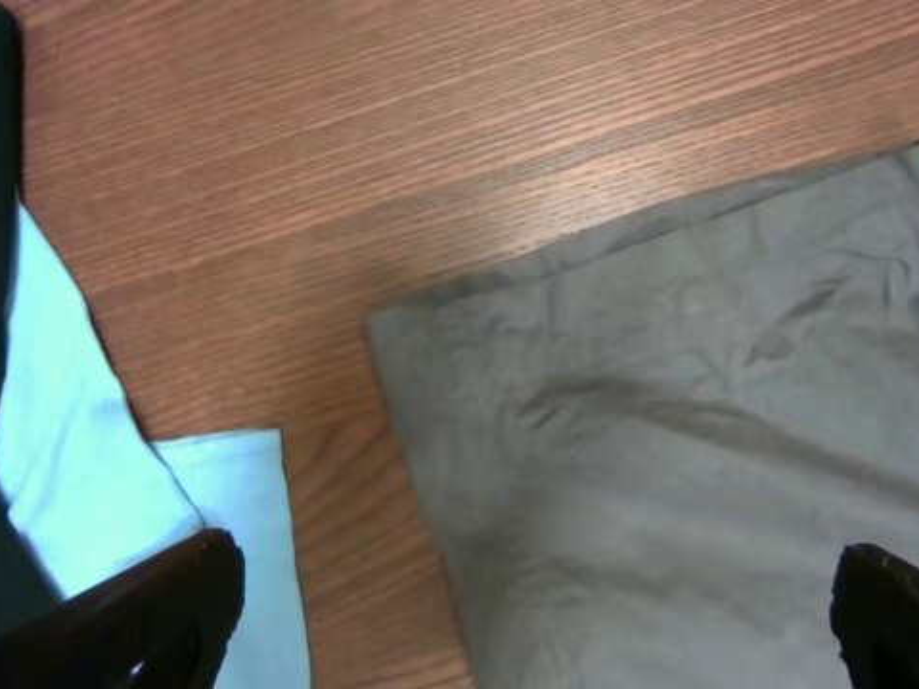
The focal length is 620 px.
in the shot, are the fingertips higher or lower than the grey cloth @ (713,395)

Lower

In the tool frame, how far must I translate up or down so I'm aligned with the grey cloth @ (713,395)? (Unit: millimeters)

down by 82

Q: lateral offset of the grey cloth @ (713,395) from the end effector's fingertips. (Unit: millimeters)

right by 83

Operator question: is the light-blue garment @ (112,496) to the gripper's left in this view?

Yes

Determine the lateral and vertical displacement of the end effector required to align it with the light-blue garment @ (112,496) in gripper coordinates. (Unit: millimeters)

left by 194, then down by 112

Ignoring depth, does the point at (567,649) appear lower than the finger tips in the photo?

Yes

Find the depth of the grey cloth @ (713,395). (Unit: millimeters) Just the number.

302

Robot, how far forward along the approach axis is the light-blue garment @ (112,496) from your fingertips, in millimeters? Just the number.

149

